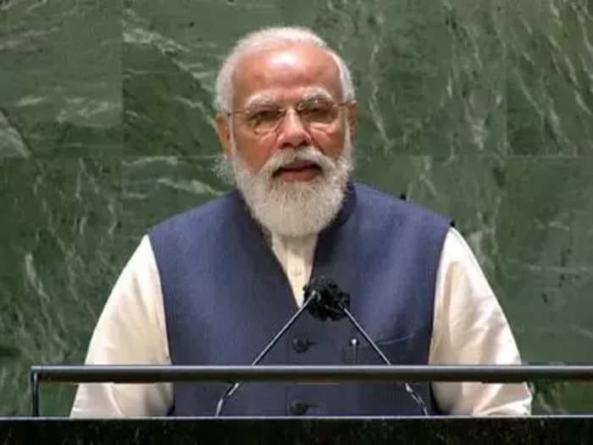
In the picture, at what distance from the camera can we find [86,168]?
889 centimetres

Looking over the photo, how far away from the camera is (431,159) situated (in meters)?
8.90

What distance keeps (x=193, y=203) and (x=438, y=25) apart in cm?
91

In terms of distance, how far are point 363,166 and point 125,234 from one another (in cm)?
75

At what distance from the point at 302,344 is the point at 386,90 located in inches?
126

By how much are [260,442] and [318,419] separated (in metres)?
0.08

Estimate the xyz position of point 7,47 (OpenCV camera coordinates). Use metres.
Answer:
(-0.86, -0.52, 8.77)

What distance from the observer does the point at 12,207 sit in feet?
29.2

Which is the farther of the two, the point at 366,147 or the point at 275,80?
the point at 366,147

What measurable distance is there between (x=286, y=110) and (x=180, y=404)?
62 centimetres

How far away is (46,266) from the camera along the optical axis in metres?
8.93

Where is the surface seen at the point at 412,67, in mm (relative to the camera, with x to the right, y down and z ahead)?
(346, -464, 8844)

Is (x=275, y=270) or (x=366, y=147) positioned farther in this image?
(x=366, y=147)

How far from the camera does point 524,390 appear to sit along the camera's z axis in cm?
573

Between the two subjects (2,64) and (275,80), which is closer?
(275,80)

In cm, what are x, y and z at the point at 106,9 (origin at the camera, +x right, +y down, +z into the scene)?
(-57, -63, 880)

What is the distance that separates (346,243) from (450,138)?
2.76 metres

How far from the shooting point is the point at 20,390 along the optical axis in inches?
356

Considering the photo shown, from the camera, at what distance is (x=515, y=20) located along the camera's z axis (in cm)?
885

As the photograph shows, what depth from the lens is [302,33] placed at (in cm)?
618

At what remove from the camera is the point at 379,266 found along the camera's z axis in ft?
19.9
